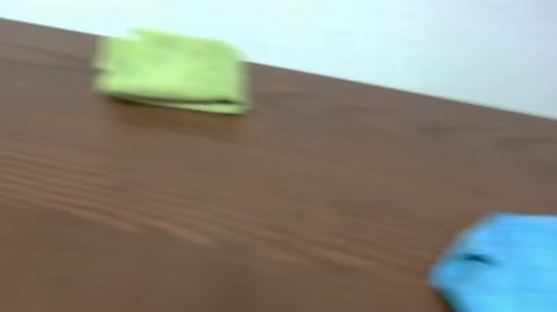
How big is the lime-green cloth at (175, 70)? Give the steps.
Real span ≈ 16.5 cm
Opposite edges: (96, 59), (245, 80)
Apparent span = sqrt((245 - 96)^2 + (80 - 59)^2) = 150 px
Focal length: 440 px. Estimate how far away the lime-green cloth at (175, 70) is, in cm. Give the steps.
Depth = focal length * real span / apparent span = 440 * 16.5 / 150 = 48.4 cm
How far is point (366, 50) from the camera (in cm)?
61.2
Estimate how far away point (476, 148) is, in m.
0.49
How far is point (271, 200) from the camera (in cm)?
37.5
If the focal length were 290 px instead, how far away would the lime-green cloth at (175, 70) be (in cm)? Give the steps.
Depth = focal length * real span / apparent span = 290 * 16.5 / 150 = 31.9 cm
